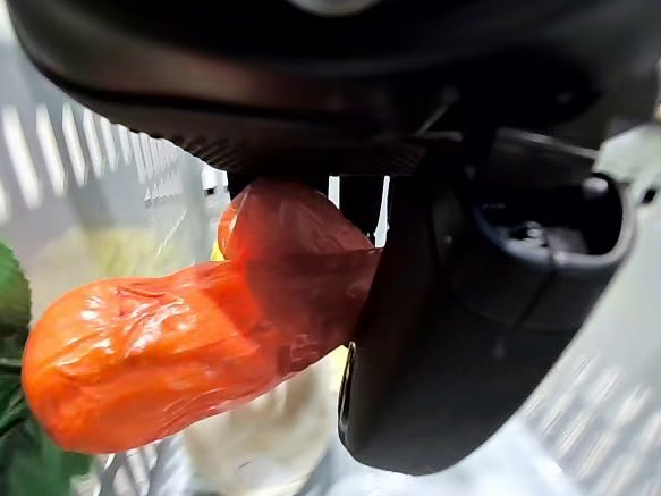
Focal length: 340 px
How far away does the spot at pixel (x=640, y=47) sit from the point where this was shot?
approx. 44mm
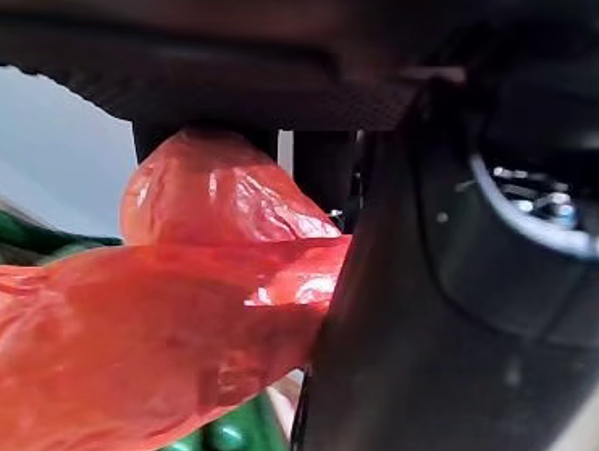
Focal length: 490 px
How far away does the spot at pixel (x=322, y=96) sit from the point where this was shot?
approx. 67mm
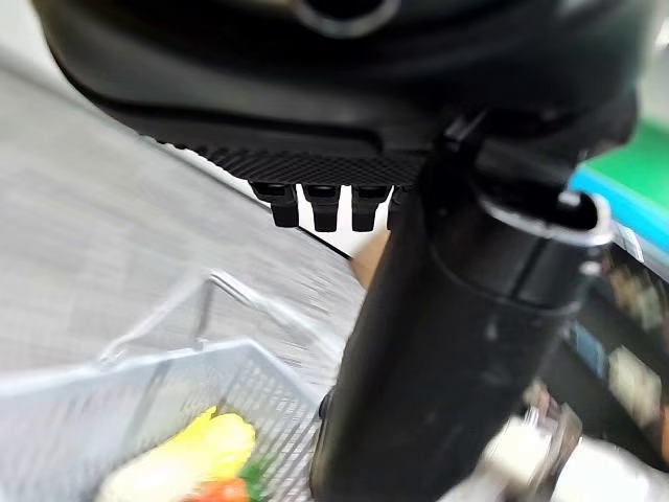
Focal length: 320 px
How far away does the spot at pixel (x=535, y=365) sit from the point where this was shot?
approx. 65mm
